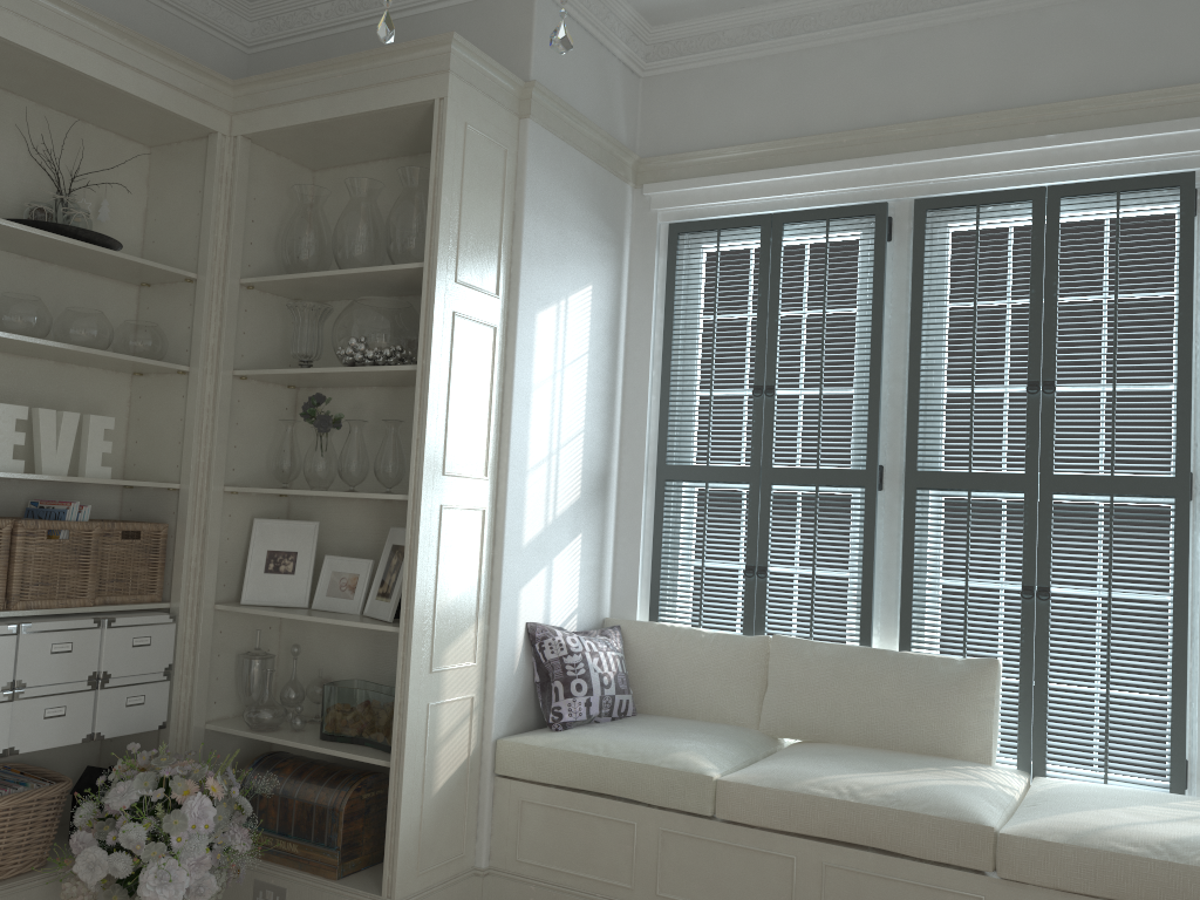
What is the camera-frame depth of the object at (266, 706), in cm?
353.9
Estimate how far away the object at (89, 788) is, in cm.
344.5
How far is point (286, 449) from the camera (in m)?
3.68
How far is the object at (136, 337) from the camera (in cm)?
358.9
